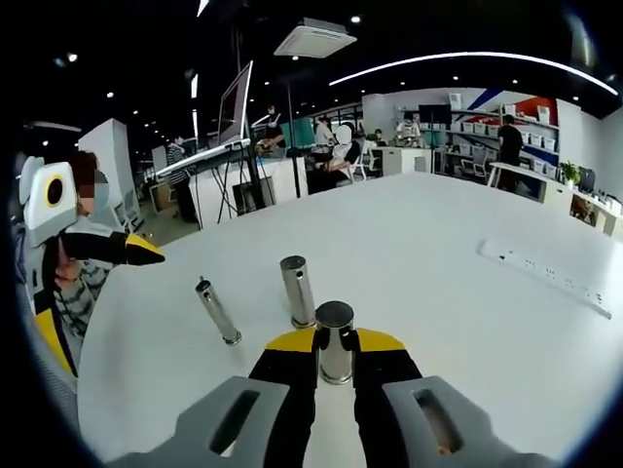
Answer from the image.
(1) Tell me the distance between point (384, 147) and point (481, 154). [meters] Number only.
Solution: 2.46
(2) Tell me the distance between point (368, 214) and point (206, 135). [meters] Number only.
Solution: 5.01
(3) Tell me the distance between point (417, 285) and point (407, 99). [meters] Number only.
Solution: 6.14
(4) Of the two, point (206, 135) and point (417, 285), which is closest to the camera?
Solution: point (417, 285)
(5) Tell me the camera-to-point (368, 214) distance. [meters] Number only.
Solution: 0.40
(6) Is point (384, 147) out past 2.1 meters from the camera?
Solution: Yes
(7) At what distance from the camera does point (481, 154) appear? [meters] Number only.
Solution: 3.28
